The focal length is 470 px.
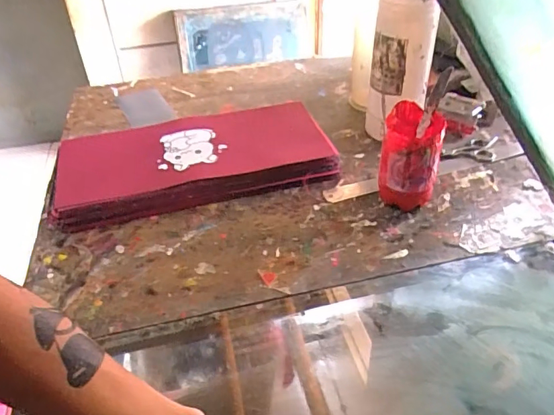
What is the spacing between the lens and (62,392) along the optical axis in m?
0.323

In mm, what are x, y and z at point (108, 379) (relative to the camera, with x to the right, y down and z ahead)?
(-120, 123, 334)

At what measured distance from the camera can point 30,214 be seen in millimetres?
1921

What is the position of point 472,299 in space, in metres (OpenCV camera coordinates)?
(0.198, 0.093, 0.469)

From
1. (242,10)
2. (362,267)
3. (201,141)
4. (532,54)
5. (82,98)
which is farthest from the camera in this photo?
(242,10)

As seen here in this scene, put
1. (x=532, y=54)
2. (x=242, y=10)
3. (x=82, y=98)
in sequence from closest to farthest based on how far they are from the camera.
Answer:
(x=532, y=54), (x=82, y=98), (x=242, y=10)

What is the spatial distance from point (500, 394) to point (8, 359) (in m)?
0.379

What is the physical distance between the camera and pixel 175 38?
148.2 centimetres

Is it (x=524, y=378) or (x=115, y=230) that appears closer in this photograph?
(x=524, y=378)

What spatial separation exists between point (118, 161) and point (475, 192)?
1.522 ft

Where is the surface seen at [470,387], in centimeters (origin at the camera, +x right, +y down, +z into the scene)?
(16.5, 15.4, 39.7)

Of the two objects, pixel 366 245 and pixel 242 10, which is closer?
pixel 366 245

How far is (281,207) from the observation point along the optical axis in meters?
0.590

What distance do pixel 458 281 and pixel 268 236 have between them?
0.214 metres

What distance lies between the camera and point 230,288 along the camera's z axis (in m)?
0.492

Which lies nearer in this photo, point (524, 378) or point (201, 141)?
point (524, 378)

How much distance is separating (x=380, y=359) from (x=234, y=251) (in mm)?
205

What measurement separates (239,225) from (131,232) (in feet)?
0.424

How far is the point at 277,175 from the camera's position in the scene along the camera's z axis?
23.63 inches

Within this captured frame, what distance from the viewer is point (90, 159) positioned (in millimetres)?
620

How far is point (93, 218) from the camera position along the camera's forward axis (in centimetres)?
57.0

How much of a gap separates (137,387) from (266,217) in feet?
0.919

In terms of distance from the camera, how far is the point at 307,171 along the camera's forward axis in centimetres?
60.4
